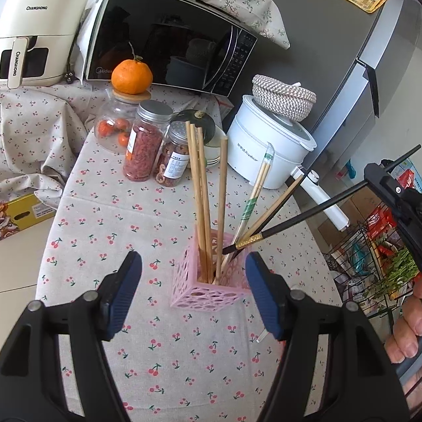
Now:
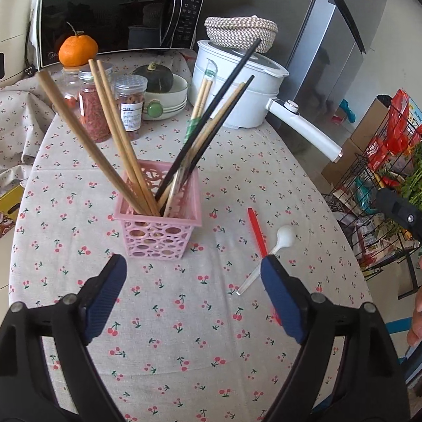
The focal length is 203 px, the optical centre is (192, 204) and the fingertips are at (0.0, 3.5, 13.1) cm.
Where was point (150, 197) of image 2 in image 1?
[211, 264]
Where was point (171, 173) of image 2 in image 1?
[230, 245]
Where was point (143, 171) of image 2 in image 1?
[211, 240]
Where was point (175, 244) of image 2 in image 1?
[222, 303]
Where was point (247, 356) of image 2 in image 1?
[260, 390]
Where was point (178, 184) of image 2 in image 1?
[233, 254]
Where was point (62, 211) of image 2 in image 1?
[101, 250]
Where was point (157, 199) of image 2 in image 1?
[214, 266]
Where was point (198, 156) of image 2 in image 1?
[254, 233]
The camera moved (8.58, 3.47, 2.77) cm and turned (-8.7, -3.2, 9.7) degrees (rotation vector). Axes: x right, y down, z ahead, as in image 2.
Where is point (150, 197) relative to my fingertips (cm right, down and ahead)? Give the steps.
In image 1: (211, 264)
Lens distortion: small
Corrected for the turn = (211, 264) rotated by (8.7, 3.2, -9.7) degrees = (229, 227)
Parallax in x = 229 − 150 = 79 px
Pixels from centre = 229 − 192 = 37 px
Depth = (focal length × move right − pixels from centre × move ahead) ÷ parallax = (203 × 8.58 − 37 × 2.77) ÷ 79 = (1741.74 − 102.49) ÷ 79 = 1639.25 ÷ 79 = 20.8 cm
Right of the camera = (x − centre x) × depth ÷ focal length = (150 − 192) × 20.8 ÷ 203 = -4.3 cm
Down from the camera = (y − centre y) × depth ÷ focal length = (197 − 204) × 20.8 ÷ 203 = -0.7 cm
Offset = (right, down, depth) − fingertips = (-4.3, -0.7, 20.8) − (0.0, 3.5, 13.1) = (-4.3, -4.2, 7.7) cm
Between the fingers? no
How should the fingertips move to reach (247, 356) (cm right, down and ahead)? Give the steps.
In image 1: (260, 390)
Lens distortion: too large to triangulate
Estimated depth ≈ 18.9 cm
Right of the camera ≈ 6.7 cm
Down from the camera ≈ 18.5 cm
Offset = (right, down, depth) − fingertips = (6.7, 18.5, 18.9) − (0.0, 3.5, 13.1) = (6.7, 15.0, 5.8) cm
Between the fingers? no
